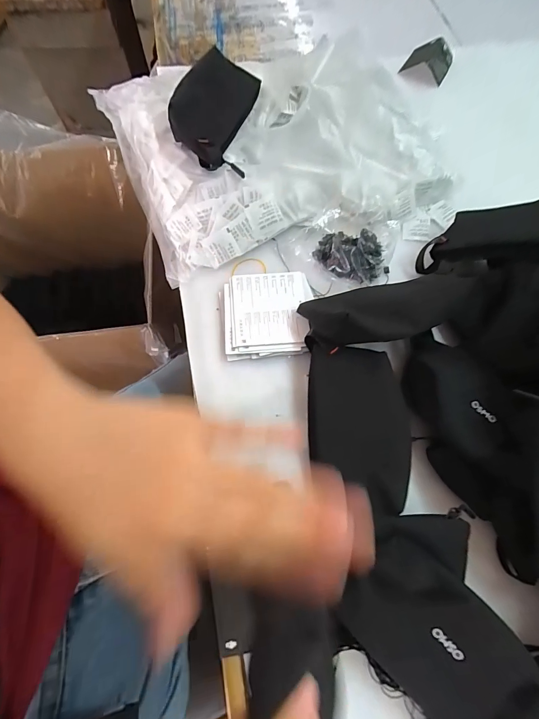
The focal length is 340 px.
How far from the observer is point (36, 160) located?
785 mm

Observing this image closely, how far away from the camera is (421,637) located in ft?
0.924

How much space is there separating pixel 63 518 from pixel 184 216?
388 millimetres

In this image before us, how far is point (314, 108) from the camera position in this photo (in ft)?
1.601

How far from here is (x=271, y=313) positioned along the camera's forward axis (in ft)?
1.412

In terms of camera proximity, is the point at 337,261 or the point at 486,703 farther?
the point at 337,261

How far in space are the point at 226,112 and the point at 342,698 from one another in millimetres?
715

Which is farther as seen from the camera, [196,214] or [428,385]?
[196,214]

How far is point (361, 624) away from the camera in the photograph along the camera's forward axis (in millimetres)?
280

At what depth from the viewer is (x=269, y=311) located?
1.412 feet

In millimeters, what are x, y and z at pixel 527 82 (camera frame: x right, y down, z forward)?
(484, -521, 644)

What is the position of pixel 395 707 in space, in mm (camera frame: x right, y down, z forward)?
(109, 299, 295)

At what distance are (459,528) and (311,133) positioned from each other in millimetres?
509

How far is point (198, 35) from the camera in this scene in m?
0.711

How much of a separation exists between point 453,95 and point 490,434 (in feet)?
2.243

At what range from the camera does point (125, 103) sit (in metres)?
0.545

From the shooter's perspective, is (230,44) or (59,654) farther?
(230,44)

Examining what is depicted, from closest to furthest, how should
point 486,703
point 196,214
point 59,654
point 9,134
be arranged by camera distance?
1. point 59,654
2. point 486,703
3. point 196,214
4. point 9,134

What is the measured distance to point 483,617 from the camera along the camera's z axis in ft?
0.892

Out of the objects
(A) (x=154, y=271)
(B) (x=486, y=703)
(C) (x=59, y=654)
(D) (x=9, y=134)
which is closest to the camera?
(C) (x=59, y=654)

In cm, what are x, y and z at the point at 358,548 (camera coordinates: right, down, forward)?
(3.8, 8.1, 14.7)

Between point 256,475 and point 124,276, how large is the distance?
3.199ft

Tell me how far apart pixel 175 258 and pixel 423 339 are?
1.101ft
